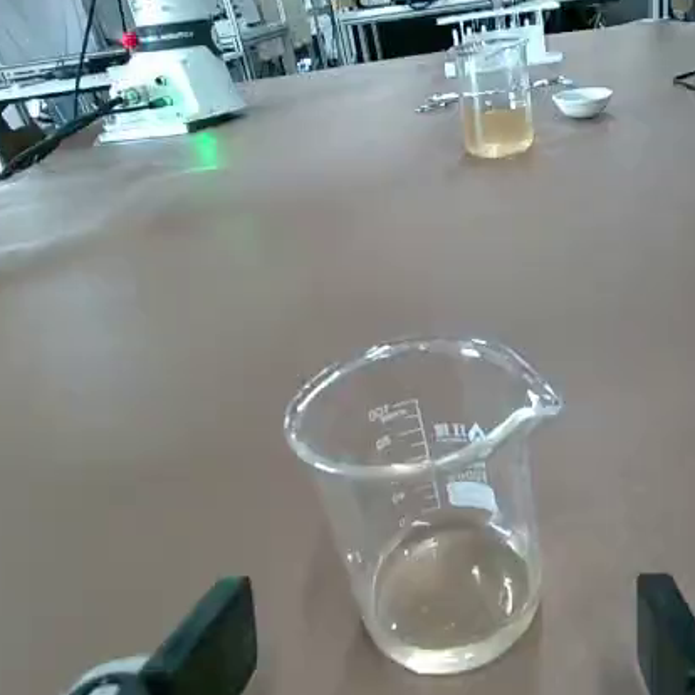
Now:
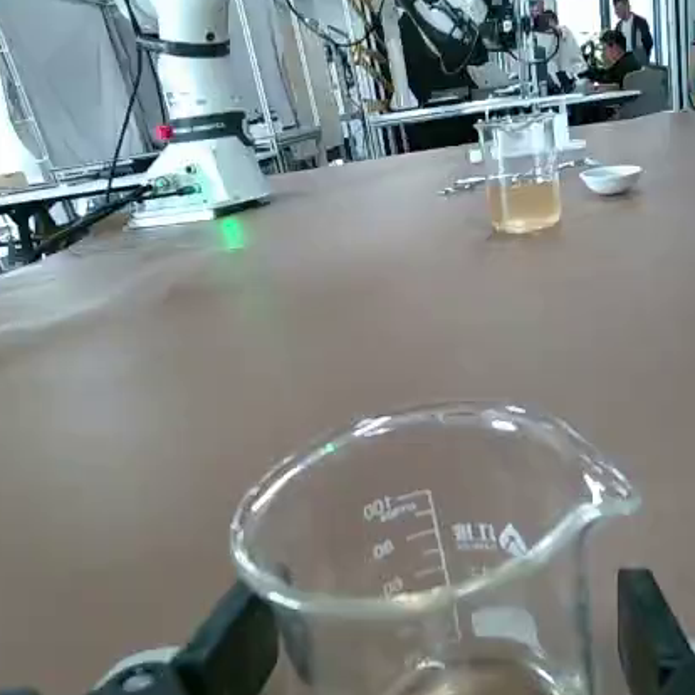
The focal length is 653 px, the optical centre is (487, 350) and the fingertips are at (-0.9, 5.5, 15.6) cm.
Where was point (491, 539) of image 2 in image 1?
[462, 435]
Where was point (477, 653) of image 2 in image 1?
[452, 517]
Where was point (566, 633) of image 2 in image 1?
[515, 499]
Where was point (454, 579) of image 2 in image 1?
[434, 458]
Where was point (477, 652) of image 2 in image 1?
[452, 516]
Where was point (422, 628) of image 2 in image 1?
[412, 495]
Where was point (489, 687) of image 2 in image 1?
[461, 541]
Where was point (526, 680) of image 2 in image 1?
[489, 536]
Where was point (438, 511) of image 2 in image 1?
[423, 415]
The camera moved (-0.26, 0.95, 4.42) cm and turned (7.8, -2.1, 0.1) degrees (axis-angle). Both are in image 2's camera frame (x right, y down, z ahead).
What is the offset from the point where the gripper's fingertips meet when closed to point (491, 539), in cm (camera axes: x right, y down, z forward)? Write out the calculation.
Same point in image 1: (462, 435)
Lens distortion: small, but there's too little parallax to triangulate reliably
Estimated depth ≈ 13.7 cm
Right of the camera = (x − centre x) × depth / focal length = (491 − 487) × 13.7 / 653 = 0.1 cm
Down from the camera = (y − centre y) × depth / focal length = (539 − 350) × 13.7 / 653 = 4.0 cm
From the fingertips = (right, down, depth) − fingertips = (0.1, 4.0, 13.7) − (-0.9, 5.5, 15.6) = (1.0, -1.5, -1.9) cm
Is that point where the fingertips would close? maybe
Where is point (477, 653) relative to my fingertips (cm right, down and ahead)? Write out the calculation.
Same point in image 1: (452, 517)
Lens distortion: small
With the camera's turn undone = (452, 517) rotated by (-7.8, 2.1, -0.1) degrees = (475, 616)
Shift in y = 616 − 653 = -37 px
Pixels from centre = 616 − 350 = 266 px
Depth = (focal length × move down − pixels from centre × move ahead) / shift = (653 × 0.95 − 266 × 4.42) / (-37) = (620.35 − 1175.72) / (-37) = -555.37 / (-37) = 15.0 cm
Right of the camera = (x − centre x) × depth / focal length = (477 − 487) × 15.0 / 653 = -0.2 cm
Down from the camera = (y − centre y) × depth / focal length = (653 − 350) × 15.0 / 653 = 7.0 cm
From the fingertips = (right, down, depth) − fingertips = (-0.2, 7.0, 15.0) − (-0.9, 5.5, 15.6) = (0.7, 1.5, -0.6) cm
Is that point where the fingertips would close? maybe
